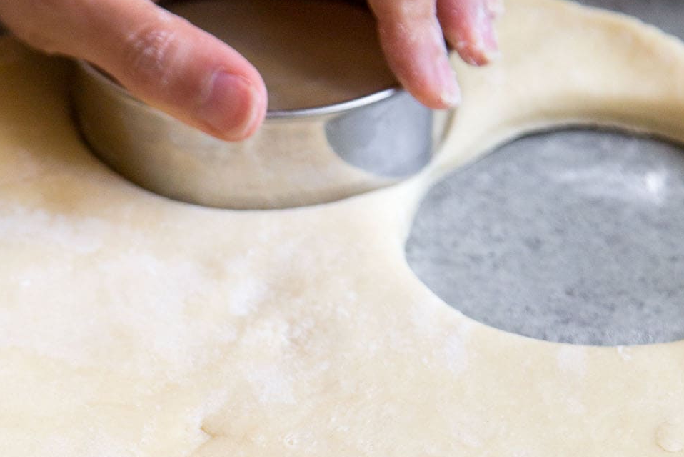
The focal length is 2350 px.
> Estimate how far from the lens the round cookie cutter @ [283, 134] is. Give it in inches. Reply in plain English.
I'd estimate 22.0 in.
